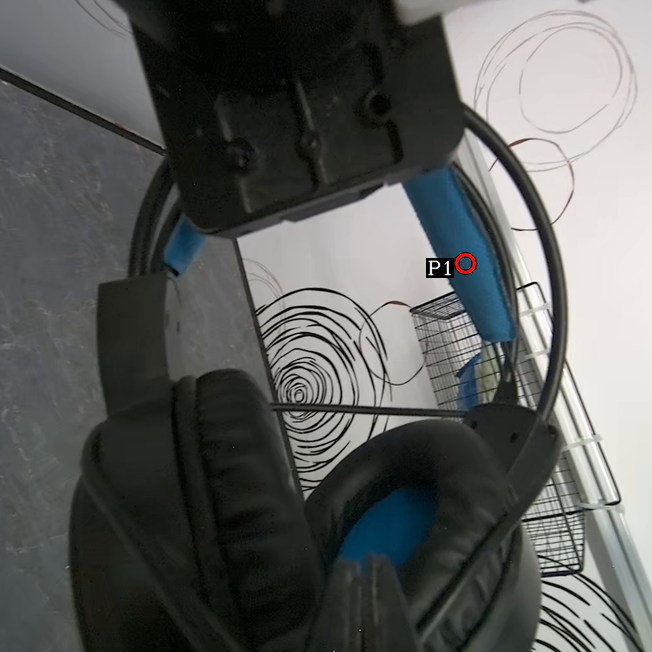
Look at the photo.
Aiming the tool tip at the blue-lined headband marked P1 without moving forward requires 4.7 cm right and 3.1 cm up.
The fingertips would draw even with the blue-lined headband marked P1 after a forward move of 11.0 cm.
